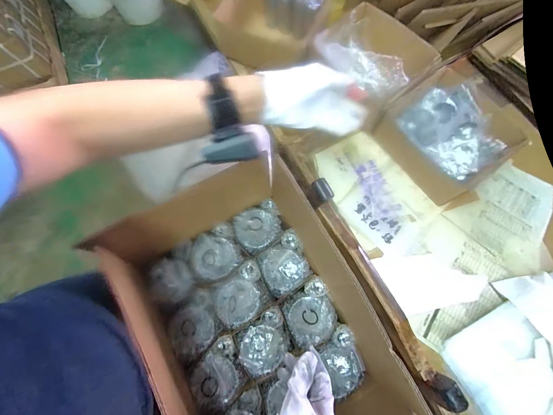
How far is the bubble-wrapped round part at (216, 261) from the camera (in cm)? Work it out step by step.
Endpoints: (189, 258), (243, 258)
Physical size: about 11.9 cm
Apparent size = 243 - 189 = 54 px
Focal length: about 270 px
Depth = focal length * physical size / apparent size = 270 * 11.9 / 54 = 59.5 cm
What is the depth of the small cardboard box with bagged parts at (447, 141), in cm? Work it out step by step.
Endpoints: (401, 168), (495, 91)
Physical size: about 22.2 cm
Apparent size = sqrt((495 - 401)^2 + (168 - 91)^2) = 122 px
Depth = focal length * physical size / apparent size = 270 * 22.2 / 122 = 49.1 cm
